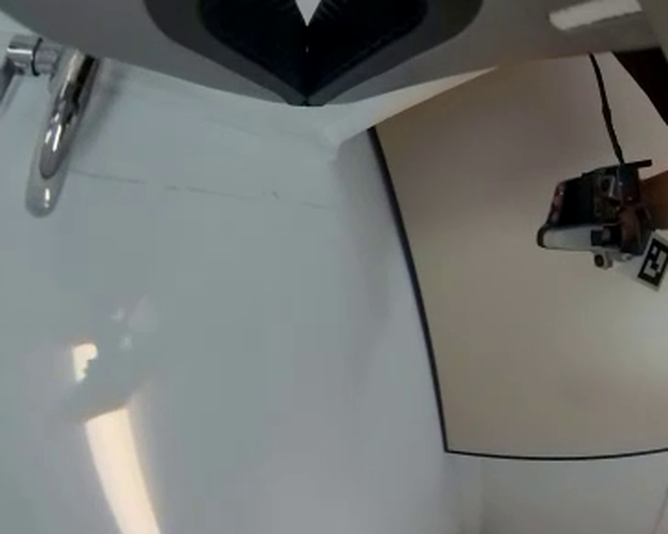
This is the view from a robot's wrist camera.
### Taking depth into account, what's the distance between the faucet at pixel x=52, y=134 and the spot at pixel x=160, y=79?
19.1 cm

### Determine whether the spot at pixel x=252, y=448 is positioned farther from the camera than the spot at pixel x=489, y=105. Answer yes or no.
no

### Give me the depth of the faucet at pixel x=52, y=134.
16.9 cm

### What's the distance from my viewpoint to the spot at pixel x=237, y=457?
33.7 cm

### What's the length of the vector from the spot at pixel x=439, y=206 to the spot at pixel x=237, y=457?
77.4 cm

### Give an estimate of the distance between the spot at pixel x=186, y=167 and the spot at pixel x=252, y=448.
42.2 cm

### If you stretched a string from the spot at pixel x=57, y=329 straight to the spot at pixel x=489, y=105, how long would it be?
97.1 cm

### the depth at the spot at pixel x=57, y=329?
19.7 cm

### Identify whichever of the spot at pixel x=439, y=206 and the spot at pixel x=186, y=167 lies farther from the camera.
the spot at pixel x=439, y=206

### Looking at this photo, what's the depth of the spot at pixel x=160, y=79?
29.5 cm

